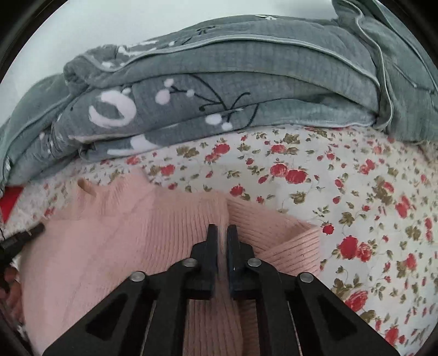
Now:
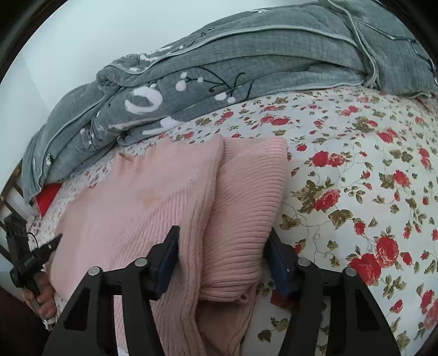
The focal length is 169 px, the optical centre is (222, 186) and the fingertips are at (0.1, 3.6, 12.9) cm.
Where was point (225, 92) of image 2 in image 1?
[220, 114]
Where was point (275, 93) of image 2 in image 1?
[282, 125]
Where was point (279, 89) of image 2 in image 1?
[287, 120]
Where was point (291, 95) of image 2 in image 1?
[303, 134]
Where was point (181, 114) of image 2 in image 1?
[158, 135]
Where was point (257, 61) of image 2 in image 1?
[269, 81]
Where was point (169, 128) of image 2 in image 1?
[141, 150]
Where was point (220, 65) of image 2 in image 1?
[220, 78]
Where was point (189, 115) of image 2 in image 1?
[168, 139]
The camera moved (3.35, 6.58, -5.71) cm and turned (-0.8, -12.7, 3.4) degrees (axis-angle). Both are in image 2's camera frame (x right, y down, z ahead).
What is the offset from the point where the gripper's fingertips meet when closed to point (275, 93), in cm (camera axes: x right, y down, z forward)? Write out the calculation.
Same point in image 1: (282, 125)
Lens distortion: too large to triangulate
Depth by eye ≈ 24.9 cm
Right of the camera ≈ 9.2 cm
Down from the camera ≈ -16.1 cm
From the fingertips = (right, down, depth) - fingertips = (9.2, -16.1, 24.9) - (0.1, 3.6, 12.9) = (9.1, -19.7, 12.0) cm
Between the fingers? no
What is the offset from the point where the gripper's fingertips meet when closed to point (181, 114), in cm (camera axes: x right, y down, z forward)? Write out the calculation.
Same point in image 1: (158, 135)
Lens distortion: too large to triangulate
Depth by eye ≈ 30.2 cm
Right of the camera ≈ -8.0 cm
Down from the camera ≈ -14.1 cm
From the fingertips = (right, down, depth) - fingertips = (-8.0, -14.1, 30.2) - (0.1, 3.6, 12.9) = (-8.1, -17.7, 17.3) cm
Between the fingers? no
